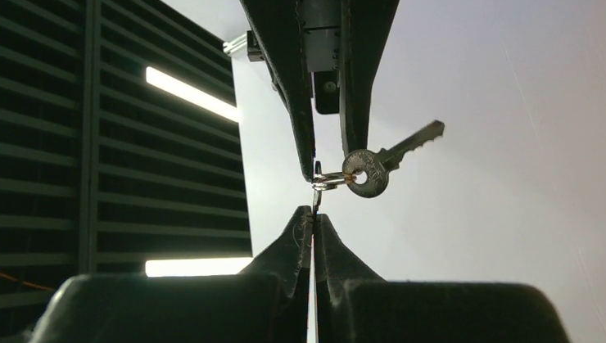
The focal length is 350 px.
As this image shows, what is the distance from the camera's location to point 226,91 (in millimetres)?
2691

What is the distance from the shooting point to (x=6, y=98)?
1484 mm

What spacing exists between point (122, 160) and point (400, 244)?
159.2 centimetres

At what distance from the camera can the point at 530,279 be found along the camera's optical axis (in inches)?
23.59

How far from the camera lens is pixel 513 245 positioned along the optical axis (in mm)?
623

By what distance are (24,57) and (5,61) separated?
8.4cm

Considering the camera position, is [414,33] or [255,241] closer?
[414,33]

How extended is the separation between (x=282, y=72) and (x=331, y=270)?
73 millimetres

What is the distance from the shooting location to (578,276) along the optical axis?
1.850ft

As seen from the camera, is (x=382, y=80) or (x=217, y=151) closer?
(x=382, y=80)

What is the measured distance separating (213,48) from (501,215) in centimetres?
251.9

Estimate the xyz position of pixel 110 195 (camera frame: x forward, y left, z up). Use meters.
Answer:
(1.721, 0.924, -0.114)

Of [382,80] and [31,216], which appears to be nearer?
[382,80]

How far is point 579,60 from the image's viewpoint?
620 mm

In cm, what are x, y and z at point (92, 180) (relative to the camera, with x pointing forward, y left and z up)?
(164.4, 96.1, -4.1)

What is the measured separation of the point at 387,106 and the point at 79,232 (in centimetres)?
144.1

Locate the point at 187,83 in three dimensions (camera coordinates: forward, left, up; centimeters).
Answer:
(237.1, 76.1, 58.7)

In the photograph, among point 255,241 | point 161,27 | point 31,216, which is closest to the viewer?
point 255,241

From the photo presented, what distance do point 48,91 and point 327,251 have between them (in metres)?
1.965

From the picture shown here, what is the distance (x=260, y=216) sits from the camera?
93.6 centimetres

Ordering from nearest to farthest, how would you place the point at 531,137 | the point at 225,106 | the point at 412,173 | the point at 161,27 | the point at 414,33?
the point at 531,137, the point at 412,173, the point at 414,33, the point at 161,27, the point at 225,106

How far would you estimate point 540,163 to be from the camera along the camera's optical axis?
2.045ft

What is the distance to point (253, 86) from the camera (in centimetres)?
103.0
